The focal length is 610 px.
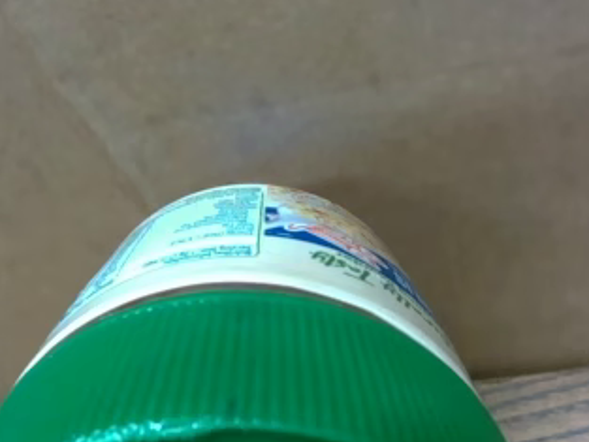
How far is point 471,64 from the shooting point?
141mm

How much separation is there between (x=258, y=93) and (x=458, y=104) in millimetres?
48

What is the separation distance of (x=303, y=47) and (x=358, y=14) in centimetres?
1.4

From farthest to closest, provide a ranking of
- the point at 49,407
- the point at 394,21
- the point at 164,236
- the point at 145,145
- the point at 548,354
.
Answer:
the point at 548,354, the point at 145,145, the point at 394,21, the point at 164,236, the point at 49,407

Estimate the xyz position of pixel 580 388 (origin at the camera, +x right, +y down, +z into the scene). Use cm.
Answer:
(9.7, 5.7, 21.2)

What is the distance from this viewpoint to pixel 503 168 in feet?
0.532

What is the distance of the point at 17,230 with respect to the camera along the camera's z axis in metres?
0.192

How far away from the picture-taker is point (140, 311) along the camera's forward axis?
0.238 feet

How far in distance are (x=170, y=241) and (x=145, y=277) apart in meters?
0.012

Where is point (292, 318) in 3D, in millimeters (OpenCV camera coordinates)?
(0, 11, 70)

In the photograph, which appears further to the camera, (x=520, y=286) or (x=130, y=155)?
(x=520, y=286)

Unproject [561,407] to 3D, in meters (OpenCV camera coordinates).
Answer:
(0.089, 0.063, 0.210)

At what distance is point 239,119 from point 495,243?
84 millimetres

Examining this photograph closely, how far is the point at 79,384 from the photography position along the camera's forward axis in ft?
0.201

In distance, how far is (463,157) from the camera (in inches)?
6.32

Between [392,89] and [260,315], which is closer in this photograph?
[260,315]

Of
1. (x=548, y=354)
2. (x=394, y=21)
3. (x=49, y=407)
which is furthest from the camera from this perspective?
(x=548, y=354)

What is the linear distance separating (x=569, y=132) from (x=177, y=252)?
0.358 ft

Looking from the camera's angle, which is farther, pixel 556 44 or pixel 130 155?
pixel 130 155

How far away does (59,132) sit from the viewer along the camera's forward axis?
0.162 metres

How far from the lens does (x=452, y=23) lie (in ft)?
0.441

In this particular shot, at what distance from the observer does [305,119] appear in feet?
0.507

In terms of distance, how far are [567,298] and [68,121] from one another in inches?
6.29
